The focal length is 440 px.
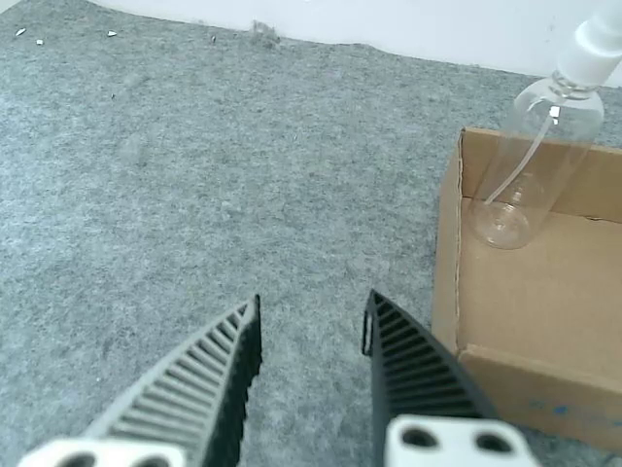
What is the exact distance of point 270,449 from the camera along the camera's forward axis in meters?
0.221

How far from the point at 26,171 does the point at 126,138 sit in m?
0.075

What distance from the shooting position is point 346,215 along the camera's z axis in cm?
30.6

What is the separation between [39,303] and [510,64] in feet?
1.530

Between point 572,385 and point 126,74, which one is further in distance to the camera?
point 126,74

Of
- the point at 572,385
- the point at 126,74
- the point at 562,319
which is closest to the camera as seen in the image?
the point at 572,385

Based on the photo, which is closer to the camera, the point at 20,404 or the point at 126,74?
the point at 20,404

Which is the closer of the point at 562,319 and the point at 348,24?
the point at 562,319

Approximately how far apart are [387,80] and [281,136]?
132mm

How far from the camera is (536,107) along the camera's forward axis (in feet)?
0.790

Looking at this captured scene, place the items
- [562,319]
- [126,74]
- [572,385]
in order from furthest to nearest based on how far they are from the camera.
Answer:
[126,74], [562,319], [572,385]

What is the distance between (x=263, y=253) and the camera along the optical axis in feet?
0.940

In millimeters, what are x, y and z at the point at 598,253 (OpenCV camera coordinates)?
(197, 10, 300)

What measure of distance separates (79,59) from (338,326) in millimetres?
364

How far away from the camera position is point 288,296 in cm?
27.0

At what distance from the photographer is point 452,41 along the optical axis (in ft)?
1.480

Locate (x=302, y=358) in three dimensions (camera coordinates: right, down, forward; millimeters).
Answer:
(-4, 68, 249)

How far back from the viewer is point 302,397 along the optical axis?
236mm

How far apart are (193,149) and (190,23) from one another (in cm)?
22.0

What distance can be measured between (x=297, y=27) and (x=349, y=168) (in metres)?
0.230

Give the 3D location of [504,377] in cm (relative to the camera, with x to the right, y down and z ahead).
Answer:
(9.1, 6.5, 20.5)

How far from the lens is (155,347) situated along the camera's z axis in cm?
24.8

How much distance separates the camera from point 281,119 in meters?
0.370
